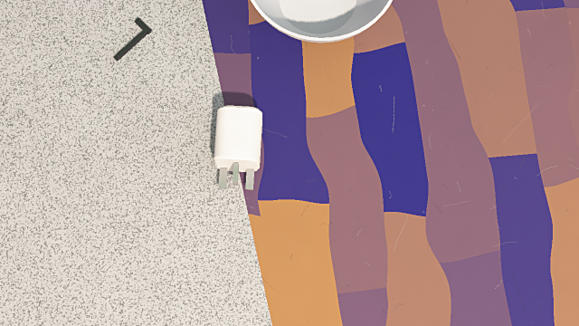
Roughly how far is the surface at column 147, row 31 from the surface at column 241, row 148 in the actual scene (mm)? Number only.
147
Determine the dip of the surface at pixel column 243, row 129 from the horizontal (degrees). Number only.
2
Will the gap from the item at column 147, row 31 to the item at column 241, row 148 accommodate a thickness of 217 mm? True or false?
false
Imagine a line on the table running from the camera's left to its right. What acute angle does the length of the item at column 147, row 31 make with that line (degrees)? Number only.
45
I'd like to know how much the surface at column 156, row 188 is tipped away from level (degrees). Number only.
0
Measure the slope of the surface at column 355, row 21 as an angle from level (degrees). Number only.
60
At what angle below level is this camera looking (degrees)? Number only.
75
